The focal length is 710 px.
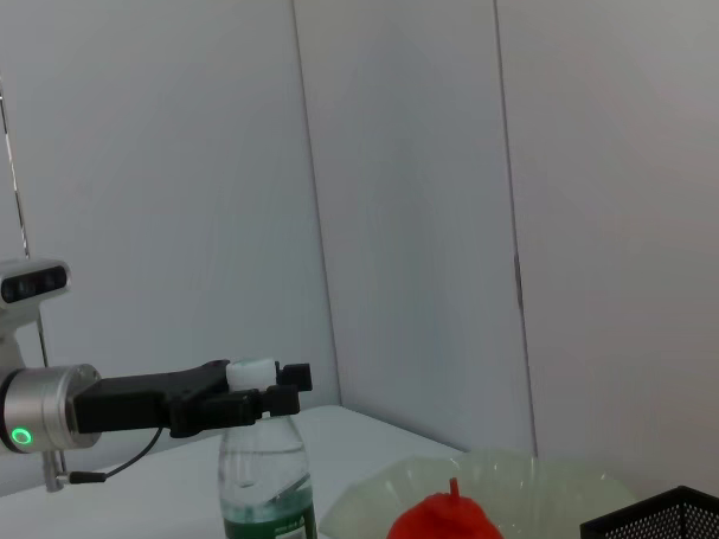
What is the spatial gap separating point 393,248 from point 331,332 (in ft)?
0.754

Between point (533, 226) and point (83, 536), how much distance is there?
0.502 meters

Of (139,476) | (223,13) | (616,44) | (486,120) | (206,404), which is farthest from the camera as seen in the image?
(223,13)

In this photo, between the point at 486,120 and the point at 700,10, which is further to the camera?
the point at 486,120

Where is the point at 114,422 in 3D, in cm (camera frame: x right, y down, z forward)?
(-15.6, 9.8, 46.2)

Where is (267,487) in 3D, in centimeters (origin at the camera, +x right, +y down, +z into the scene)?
(-5.9, 13.9, 45.9)

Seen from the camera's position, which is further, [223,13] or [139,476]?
[223,13]

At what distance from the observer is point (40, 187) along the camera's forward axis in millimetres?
832

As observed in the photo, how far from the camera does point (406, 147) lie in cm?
79.1

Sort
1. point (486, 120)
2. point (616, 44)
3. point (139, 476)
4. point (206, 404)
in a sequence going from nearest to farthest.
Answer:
point (206, 404) → point (616, 44) → point (486, 120) → point (139, 476)

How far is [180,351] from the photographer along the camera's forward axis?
0.925 m

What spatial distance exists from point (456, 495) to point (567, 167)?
0.279 meters

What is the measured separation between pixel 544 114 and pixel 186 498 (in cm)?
50.9

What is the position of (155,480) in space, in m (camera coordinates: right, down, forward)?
(-0.225, 0.233, 0.798)

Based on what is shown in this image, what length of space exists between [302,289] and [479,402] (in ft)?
1.147

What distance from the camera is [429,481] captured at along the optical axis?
0.590m

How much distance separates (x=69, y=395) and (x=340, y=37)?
1.897ft

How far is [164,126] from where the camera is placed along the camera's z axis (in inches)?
35.50

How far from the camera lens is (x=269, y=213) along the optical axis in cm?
97.8

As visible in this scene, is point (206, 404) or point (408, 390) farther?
point (408, 390)

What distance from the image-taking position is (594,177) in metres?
0.566

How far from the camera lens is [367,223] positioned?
0.894 m

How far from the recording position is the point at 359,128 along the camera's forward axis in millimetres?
877
